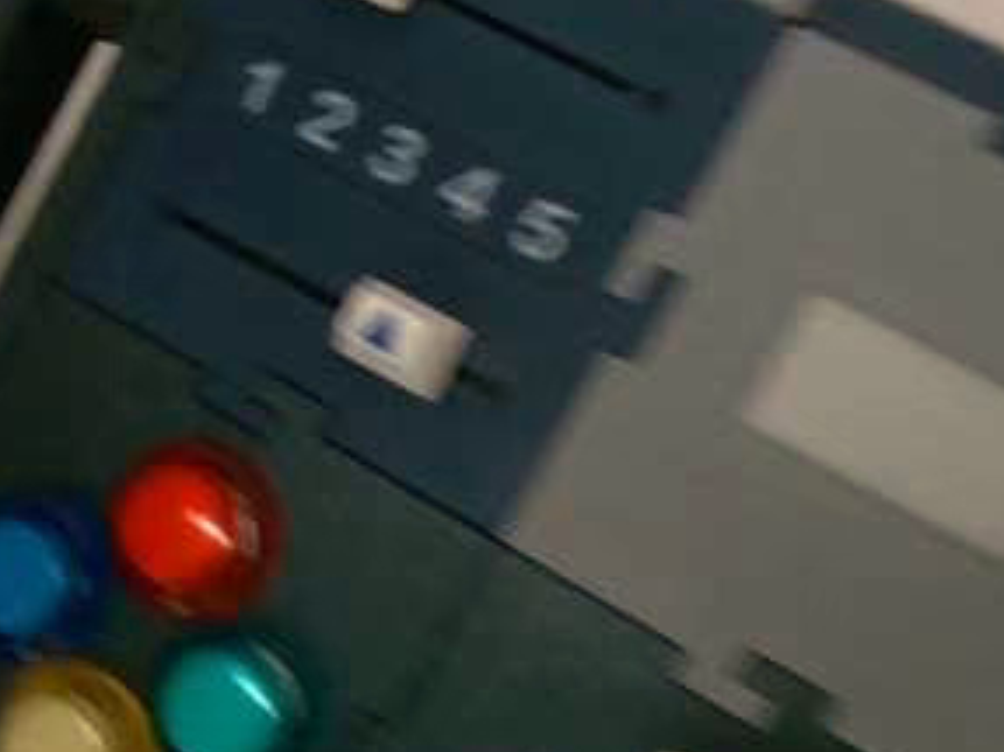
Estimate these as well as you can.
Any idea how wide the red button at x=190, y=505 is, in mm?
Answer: Roughly 29 millimeters
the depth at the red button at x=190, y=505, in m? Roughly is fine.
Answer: Roughly 0.26 meters
